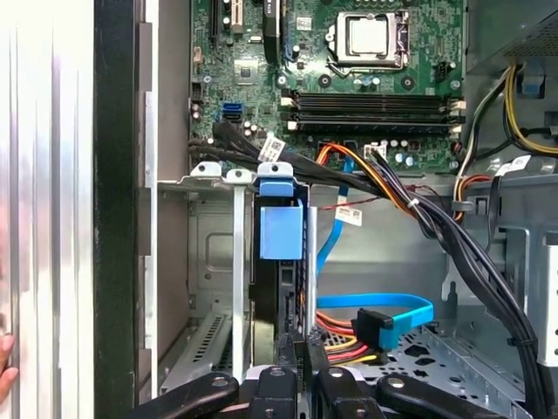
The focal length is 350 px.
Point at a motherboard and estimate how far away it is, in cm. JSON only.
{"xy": [361, 74], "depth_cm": 30.8}
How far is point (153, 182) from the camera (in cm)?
16.0
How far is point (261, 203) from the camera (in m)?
0.173
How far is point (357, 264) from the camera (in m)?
0.331
